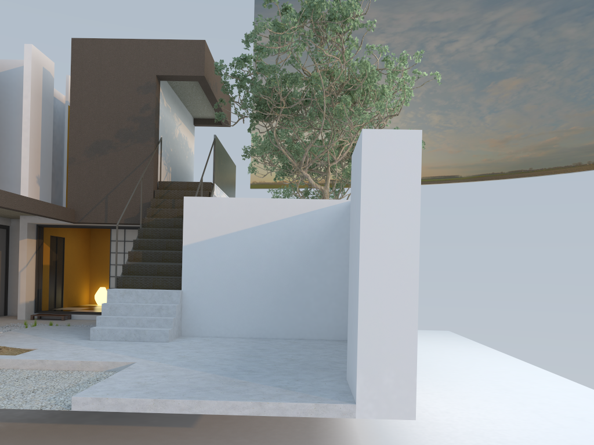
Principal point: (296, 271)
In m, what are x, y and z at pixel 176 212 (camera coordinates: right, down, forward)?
(-2.33, -1.12, 9.90)

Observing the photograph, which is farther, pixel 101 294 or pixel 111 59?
pixel 101 294

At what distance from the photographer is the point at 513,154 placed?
1902 cm

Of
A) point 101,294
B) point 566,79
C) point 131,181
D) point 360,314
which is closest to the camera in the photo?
point 360,314

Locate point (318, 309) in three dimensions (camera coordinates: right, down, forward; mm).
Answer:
(339, 613, 8189)

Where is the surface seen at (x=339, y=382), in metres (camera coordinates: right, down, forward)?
(0.42, 1.09, 5.00)

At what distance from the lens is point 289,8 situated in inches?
324

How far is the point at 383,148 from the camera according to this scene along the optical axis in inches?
164

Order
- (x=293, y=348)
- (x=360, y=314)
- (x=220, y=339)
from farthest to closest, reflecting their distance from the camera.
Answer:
(x=220, y=339) > (x=293, y=348) > (x=360, y=314)

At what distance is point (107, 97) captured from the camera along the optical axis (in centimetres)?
1042

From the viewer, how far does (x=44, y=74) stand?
37.1ft

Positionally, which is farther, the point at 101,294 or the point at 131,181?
the point at 101,294

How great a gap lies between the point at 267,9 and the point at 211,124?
11.7m

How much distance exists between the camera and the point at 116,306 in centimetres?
788

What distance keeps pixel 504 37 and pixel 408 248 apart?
1872 centimetres

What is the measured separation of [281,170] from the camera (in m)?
16.0

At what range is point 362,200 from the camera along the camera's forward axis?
164 inches

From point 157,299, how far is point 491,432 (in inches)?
202

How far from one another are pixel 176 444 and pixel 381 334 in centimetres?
262

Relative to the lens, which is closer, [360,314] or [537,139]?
[360,314]

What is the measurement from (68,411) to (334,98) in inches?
276

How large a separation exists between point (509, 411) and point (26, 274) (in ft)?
31.3

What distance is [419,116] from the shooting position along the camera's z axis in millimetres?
20852
